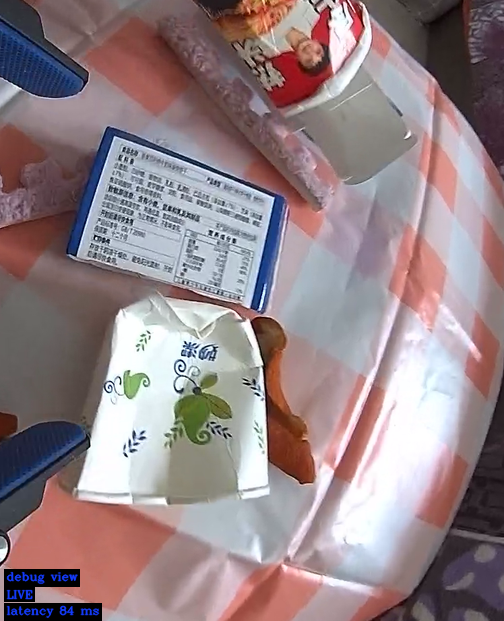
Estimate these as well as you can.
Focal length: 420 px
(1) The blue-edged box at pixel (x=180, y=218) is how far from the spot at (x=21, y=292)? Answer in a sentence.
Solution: The blue-edged box at pixel (x=180, y=218) lies at a distance from the spot at (x=21, y=292) of about 0.074 meters.
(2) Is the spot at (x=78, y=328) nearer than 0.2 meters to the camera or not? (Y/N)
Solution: Y
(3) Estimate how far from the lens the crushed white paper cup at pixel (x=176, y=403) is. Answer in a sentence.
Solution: The crushed white paper cup at pixel (x=176, y=403) is at a depth of 0.153 meters.
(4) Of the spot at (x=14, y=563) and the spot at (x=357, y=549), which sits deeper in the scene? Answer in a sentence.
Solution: Comparing the spot at (x=14, y=563) with the spot at (x=357, y=549), the object at greater depth is the spot at (x=357, y=549).
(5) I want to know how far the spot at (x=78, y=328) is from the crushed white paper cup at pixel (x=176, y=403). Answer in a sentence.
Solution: Taking depth into account, the spot at (x=78, y=328) and the crushed white paper cup at pixel (x=176, y=403) are 0.052 meters apart.
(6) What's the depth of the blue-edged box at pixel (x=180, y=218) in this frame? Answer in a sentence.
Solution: Along the camera's viewing axis, the blue-edged box at pixel (x=180, y=218) is 0.169 meters out.
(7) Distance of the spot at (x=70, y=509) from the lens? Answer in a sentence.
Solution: Relative to the camera, the spot at (x=70, y=509) sits at a depth of 0.146 meters.
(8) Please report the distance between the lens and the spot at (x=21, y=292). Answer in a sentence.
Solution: From the viewpoint of this photo, the spot at (x=21, y=292) is 0.152 meters away.
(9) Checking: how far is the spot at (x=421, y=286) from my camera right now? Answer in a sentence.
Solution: The distance between the lens and the spot at (x=421, y=286) is 0.266 meters.
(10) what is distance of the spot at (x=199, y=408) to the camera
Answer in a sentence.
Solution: Measured from the camera, the spot at (x=199, y=408) is 0.154 meters away.
